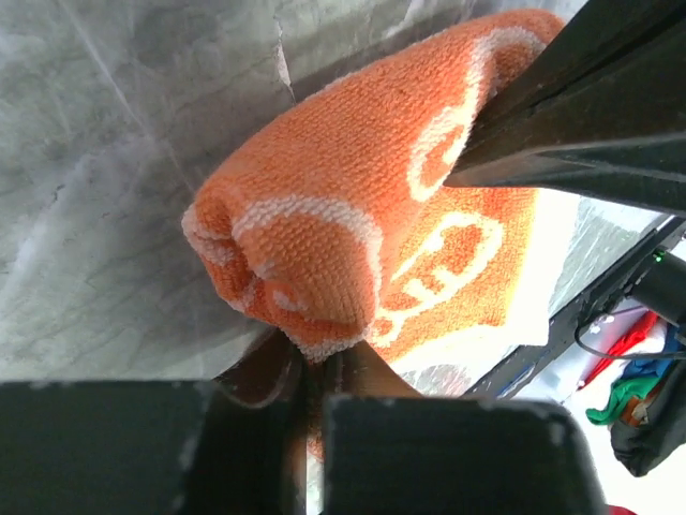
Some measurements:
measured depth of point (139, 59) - 7.9 cm
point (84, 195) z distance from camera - 8.7 cm
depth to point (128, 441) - 3.1 cm
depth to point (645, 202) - 10.7 cm
